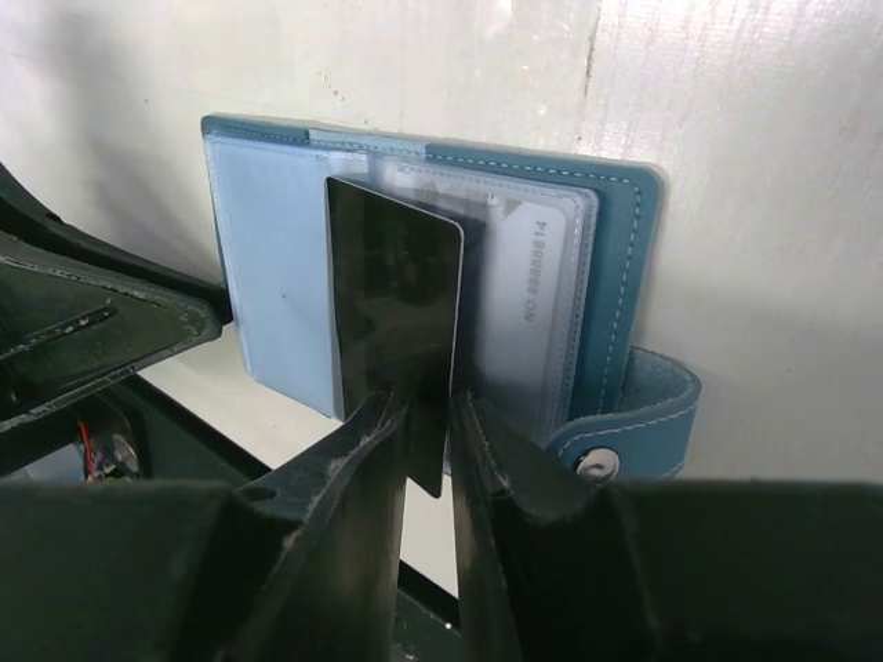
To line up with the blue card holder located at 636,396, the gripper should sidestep right.
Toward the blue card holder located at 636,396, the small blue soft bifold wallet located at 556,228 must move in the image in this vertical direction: down.
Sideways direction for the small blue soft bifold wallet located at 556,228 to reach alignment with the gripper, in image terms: left.
